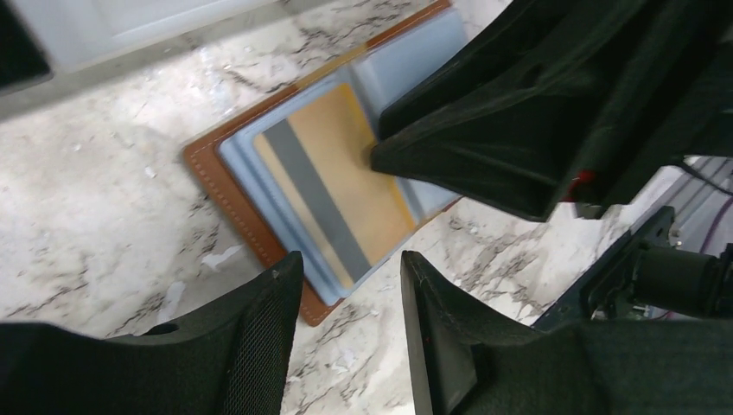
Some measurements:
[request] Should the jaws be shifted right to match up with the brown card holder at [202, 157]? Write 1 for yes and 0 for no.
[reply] 0
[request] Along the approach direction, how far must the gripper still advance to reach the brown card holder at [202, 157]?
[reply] Around 3.2 cm.
